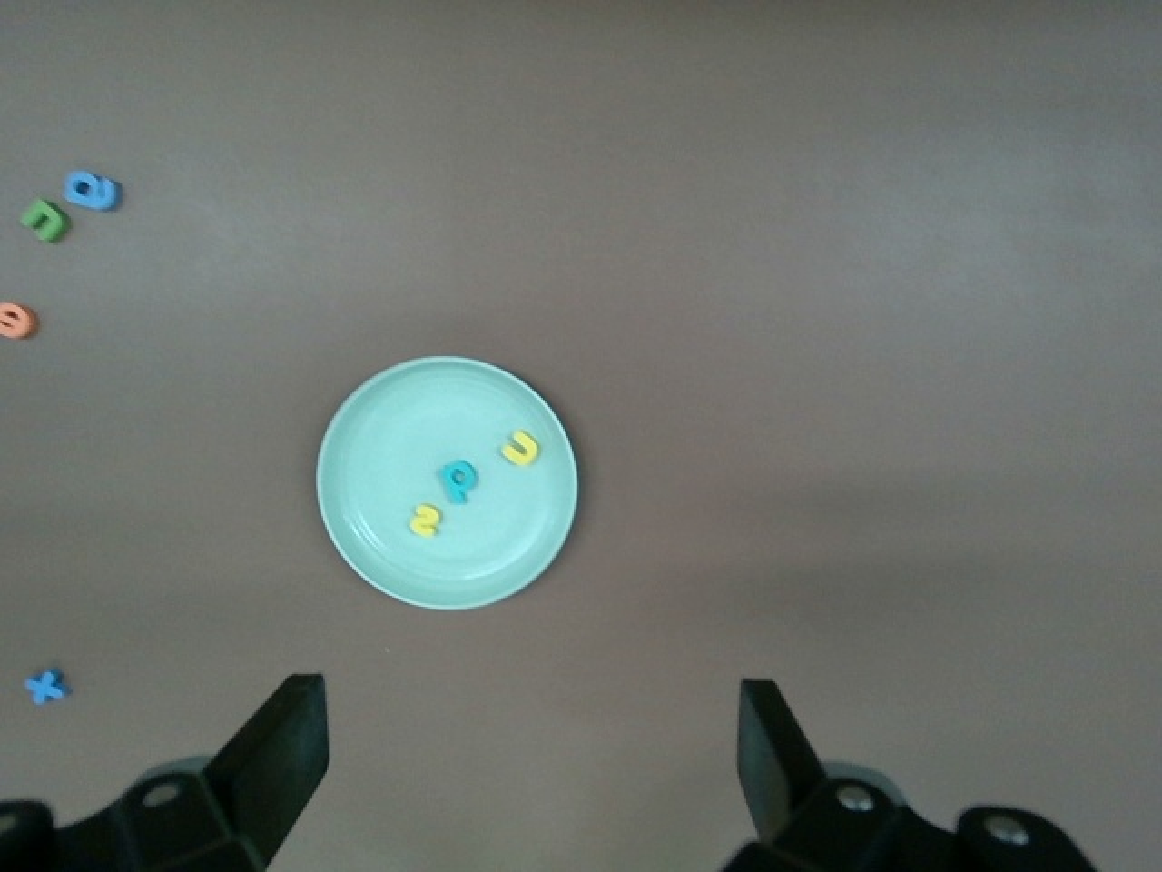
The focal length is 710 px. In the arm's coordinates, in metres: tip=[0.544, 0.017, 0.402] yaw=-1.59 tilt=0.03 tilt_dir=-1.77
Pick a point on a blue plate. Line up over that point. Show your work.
Blue plate: pixel (449, 525)
Spot straight below the gripper: (551, 455)
Gap right in the image: about -0.083 m
Gap up in the image: about -0.058 m
Image right, in the arm's axes = (cos(yaw), sin(yaw)) = (cos(-1.59), sin(-1.59)) = (-0.019, -1.000)
Image up, in the arm's axes = (-sin(yaw), cos(yaw)) = (1.000, -0.019)
Move = gap right * image right + gap up * image up = -0.083 * (-0.019, -1.000) + (-0.058) * (1.000, -0.019) = (-0.056, 0.084) m
Goal = tip + move = (0.544, 0.017) + (-0.056, 0.084) = (0.488, 0.101) m
Length of the move = sqrt((-0.056)^2 + 0.084^2) = 0.101 m
Lined up already (within 0.02 m)? 0.101 >= 0.02, so no
